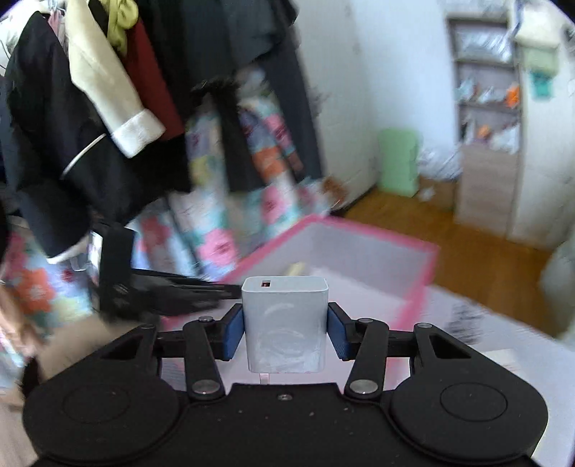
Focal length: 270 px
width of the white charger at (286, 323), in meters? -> 0.039 meters
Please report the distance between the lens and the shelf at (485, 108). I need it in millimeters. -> 1227 millimeters
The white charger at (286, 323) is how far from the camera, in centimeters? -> 12.2 centimeters
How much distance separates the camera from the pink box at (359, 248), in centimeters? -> 37.4 centimeters
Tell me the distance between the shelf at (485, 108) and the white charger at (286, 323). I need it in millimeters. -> 2020 millimeters
